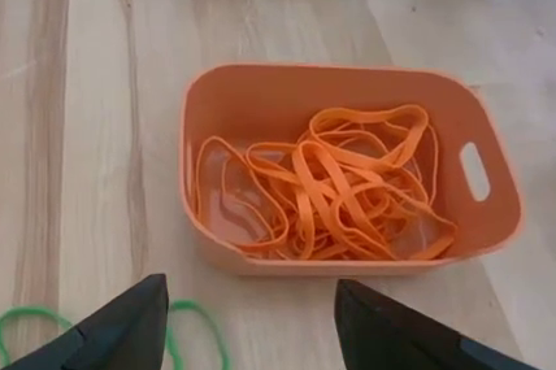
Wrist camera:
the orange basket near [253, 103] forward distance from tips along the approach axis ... 14.3 centimeters
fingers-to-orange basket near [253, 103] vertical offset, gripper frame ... 3.5 centimeters up
